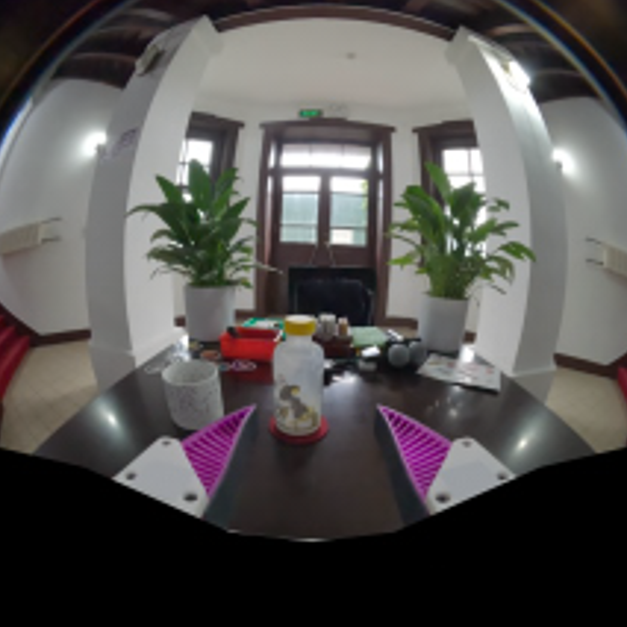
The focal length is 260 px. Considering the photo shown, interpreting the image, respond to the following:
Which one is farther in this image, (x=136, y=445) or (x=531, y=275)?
(x=531, y=275)

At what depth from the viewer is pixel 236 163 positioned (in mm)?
3194

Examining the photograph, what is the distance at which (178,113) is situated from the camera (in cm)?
108.4

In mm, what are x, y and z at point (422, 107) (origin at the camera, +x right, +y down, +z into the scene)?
(1612, -3018, 2569)

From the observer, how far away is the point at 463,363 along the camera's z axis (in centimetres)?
58.7

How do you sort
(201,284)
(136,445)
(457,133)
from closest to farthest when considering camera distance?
(136,445)
(201,284)
(457,133)

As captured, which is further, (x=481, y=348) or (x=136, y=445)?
(x=481, y=348)

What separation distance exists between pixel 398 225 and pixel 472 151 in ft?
10.197

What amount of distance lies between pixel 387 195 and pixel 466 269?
303.4cm

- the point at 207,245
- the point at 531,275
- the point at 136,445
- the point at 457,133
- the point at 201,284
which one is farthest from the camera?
the point at 457,133

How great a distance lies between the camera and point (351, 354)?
632 millimetres

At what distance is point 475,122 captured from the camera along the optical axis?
42.92 inches

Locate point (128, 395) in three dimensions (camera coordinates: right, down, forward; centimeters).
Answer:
(-34.9, 15.8, 37.1)

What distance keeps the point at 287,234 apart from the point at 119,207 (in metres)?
2.977

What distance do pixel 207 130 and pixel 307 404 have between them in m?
4.220

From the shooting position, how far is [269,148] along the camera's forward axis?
10.217 feet

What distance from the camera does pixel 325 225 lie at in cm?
370.2

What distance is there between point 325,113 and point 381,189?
147.9cm

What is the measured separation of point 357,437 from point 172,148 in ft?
5.760

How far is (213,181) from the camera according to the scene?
3.297m

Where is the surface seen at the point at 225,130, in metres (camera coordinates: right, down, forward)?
(-1.356, -2.788, 3.028)

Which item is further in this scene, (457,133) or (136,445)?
(457,133)

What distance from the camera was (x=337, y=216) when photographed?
144.75 inches
